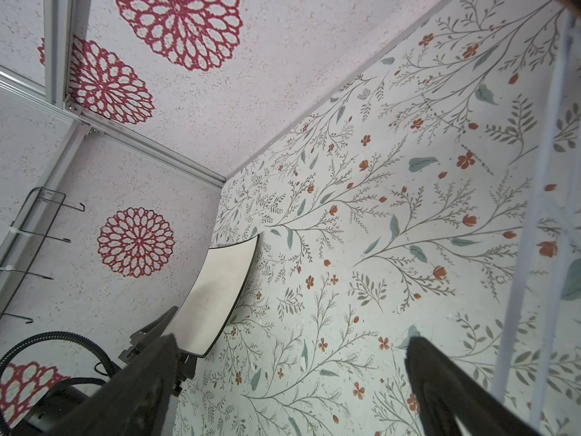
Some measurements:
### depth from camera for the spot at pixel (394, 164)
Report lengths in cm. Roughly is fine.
31 cm

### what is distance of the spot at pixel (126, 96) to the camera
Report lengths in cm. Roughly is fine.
56 cm

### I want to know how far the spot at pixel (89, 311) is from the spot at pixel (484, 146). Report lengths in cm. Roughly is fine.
74 cm

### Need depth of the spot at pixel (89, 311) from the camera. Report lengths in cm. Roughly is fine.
54 cm

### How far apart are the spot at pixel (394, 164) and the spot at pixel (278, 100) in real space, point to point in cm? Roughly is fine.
33 cm

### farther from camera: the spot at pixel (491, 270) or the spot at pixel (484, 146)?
the spot at pixel (484, 146)

